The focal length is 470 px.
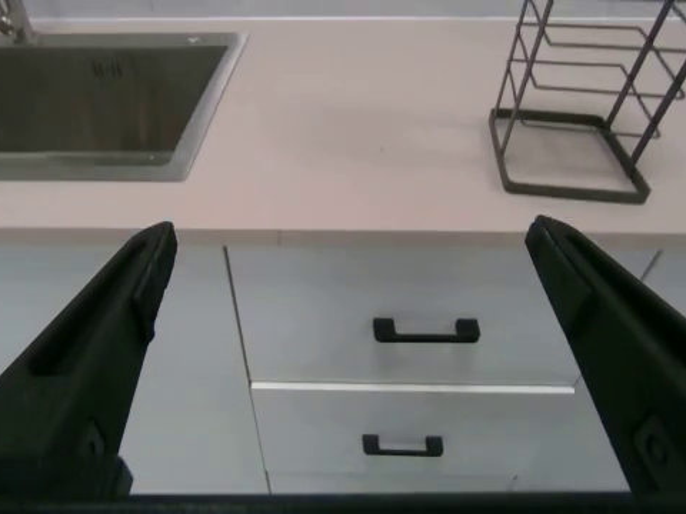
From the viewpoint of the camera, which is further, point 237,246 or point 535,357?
point 535,357

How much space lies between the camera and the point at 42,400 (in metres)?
0.070

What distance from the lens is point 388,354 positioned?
48.1cm

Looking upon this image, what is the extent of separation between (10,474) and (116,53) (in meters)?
0.745

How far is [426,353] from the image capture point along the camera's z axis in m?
0.480

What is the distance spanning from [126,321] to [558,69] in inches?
26.86

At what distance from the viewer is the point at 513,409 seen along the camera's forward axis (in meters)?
0.548

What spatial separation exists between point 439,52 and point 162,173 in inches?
17.90

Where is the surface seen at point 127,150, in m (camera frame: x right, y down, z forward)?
(-0.349, -0.172, 0.742)

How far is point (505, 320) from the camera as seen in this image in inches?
17.63

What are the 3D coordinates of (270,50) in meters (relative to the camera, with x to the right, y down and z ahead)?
(-0.102, -0.290, 0.656)

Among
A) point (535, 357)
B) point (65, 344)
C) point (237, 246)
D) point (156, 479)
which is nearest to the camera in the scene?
point (65, 344)

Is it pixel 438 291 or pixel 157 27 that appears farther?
pixel 157 27

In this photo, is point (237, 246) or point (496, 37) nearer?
point (237, 246)

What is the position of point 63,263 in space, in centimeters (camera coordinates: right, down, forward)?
(-23.6, 0.5, 38.3)

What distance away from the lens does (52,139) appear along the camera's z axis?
729 millimetres

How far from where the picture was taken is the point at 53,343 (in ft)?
0.269

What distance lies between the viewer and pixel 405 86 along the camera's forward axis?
0.562 meters

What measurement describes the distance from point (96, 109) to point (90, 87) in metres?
0.032

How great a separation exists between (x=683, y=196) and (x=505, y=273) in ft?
0.521

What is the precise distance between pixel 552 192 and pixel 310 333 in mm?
247

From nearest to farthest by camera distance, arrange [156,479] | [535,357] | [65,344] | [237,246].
[65,344] < [237,246] < [535,357] < [156,479]

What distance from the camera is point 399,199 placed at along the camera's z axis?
0.375 metres
